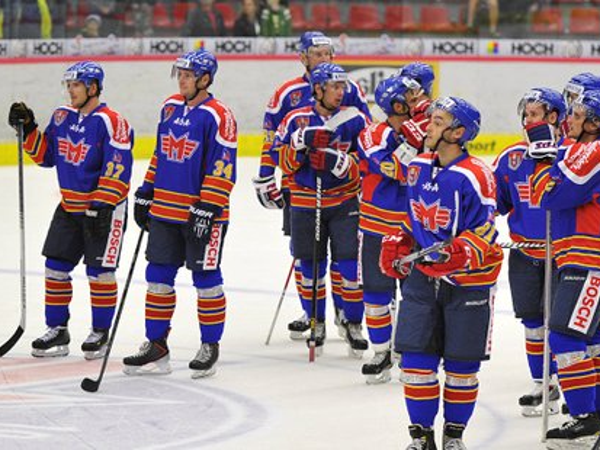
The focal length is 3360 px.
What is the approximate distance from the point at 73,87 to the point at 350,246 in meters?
1.65

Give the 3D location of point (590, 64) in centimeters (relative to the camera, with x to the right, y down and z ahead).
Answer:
(306, -169, 3541)

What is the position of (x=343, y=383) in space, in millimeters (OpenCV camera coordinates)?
(205, 748, 15796)

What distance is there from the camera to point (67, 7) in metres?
34.2

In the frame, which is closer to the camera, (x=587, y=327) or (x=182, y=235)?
(x=587, y=327)

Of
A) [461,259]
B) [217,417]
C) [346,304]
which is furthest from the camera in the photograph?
[346,304]

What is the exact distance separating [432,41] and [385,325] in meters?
19.9

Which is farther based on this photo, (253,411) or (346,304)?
(346,304)

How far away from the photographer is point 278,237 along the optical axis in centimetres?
2485

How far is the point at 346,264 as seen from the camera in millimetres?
17101

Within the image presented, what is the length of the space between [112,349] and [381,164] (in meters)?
2.25

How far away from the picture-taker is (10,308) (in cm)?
1919

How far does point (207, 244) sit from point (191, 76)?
0.81 m

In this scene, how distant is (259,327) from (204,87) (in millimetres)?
2660

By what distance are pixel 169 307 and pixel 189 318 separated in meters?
2.57

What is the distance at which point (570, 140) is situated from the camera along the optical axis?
1369cm

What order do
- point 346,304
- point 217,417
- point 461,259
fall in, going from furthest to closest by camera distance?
point 346,304 > point 217,417 > point 461,259

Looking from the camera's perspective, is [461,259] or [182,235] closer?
[461,259]

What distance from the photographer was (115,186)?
16486mm

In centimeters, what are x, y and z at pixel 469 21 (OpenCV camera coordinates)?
(183, -219, 3613)

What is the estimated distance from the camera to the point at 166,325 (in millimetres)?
16178

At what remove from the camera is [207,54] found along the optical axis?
1623 centimetres

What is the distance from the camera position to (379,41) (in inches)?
1416
